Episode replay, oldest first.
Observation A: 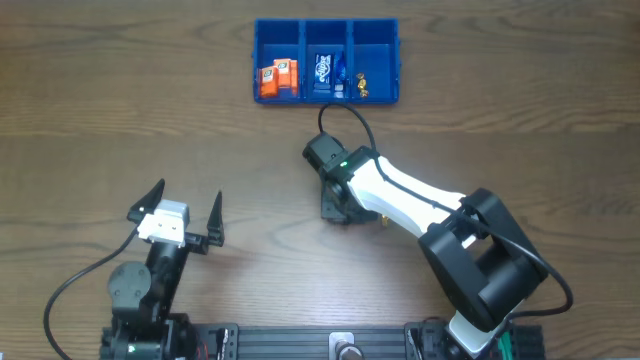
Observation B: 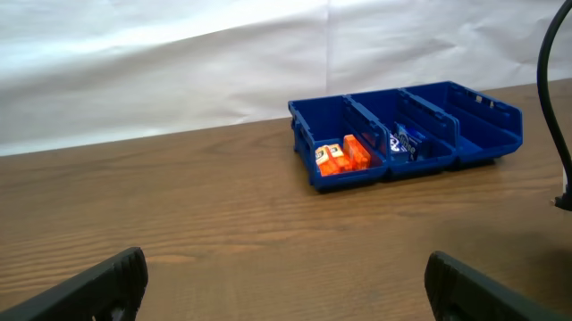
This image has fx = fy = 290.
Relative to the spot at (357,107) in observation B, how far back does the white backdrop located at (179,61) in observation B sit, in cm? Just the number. 10.4
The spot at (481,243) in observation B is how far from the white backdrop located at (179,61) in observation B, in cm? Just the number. 53.5
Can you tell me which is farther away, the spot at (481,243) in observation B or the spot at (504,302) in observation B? spot at (481,243) in observation B
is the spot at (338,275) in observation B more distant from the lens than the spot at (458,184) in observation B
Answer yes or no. No
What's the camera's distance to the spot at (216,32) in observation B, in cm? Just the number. 51.7
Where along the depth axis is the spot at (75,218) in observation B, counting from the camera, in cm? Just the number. 39.1
